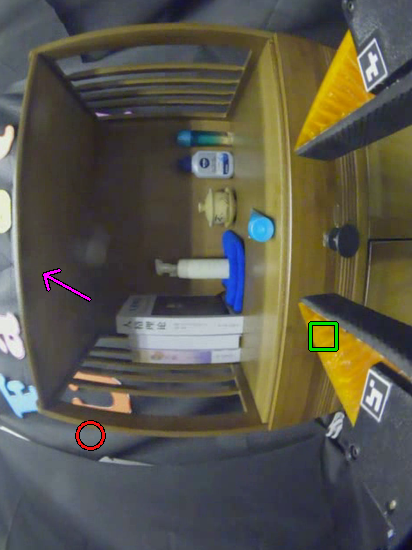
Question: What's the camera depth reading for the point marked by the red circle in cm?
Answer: 99.6 centimeters

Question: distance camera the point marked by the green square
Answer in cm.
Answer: 12.3 centimeters

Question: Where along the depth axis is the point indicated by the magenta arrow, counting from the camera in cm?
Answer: 36.0 centimeters

